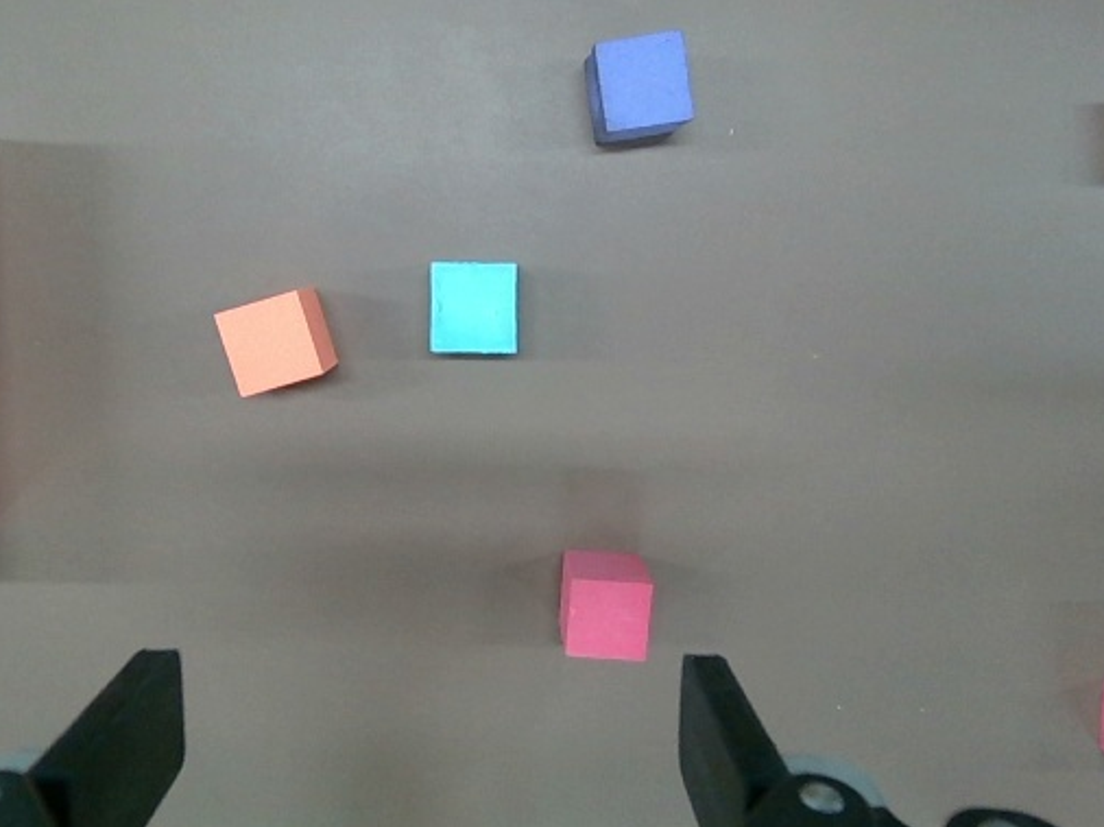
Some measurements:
**Question:** In three-dimensional space, how far apart are the block at x=276, y=339 and the sky-blue foam cube at x=474, y=291 in m?
**Answer:** Estimated: 0.138 m.

**Question:** Any idea how wide the sky-blue foam cube at x=474, y=291 is in m?
**Answer:** Around 0.056 m, I'd say.

**Question:** Find the true width of the block at x=276, y=339. Use m.
**Answer:** 0.070 m

